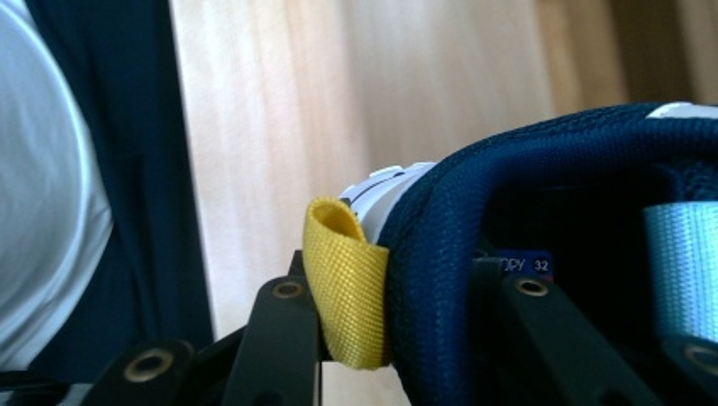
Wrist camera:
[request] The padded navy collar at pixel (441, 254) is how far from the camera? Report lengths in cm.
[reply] 7.0 centimeters
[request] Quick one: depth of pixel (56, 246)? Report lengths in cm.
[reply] 27.9 centimeters
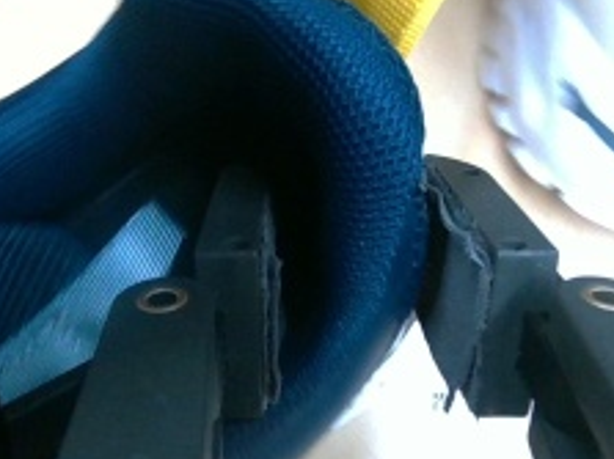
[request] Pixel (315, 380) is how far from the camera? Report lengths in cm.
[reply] 9.3 centimeters
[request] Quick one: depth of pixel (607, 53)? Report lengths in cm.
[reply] 13.3 centimeters
